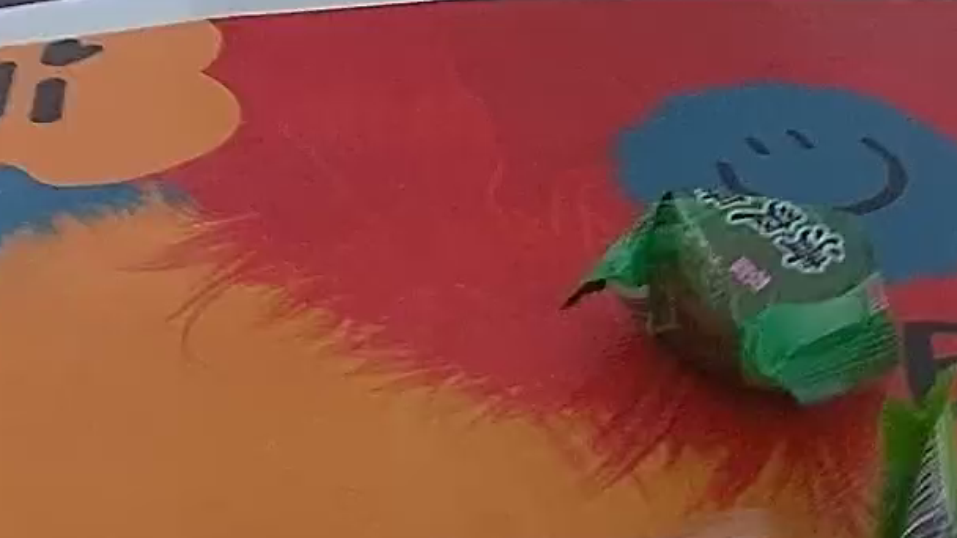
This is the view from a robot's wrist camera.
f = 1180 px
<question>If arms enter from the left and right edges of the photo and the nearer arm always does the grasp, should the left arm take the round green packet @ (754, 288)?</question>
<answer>no</answer>
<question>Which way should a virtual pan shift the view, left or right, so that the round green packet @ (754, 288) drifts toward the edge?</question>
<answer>left</answer>
